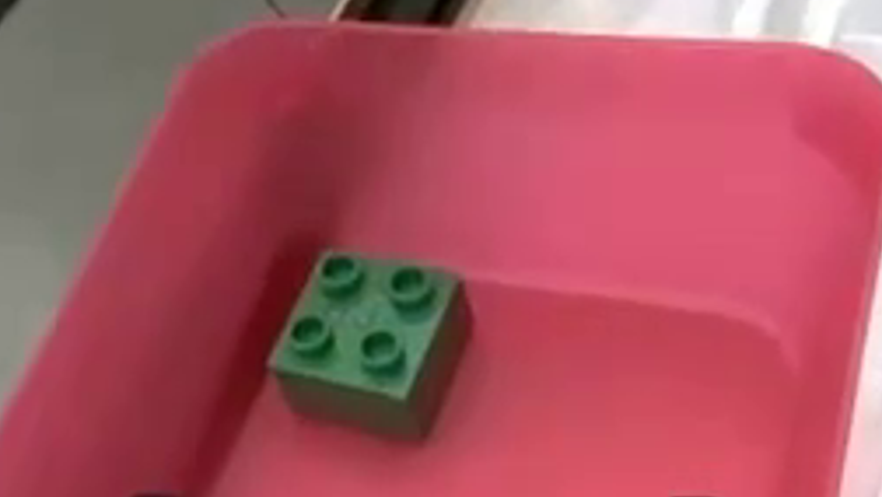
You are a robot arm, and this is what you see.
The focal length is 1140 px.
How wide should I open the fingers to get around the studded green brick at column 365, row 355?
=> 3.7 centimetres
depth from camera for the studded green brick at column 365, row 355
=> 23.3 centimetres
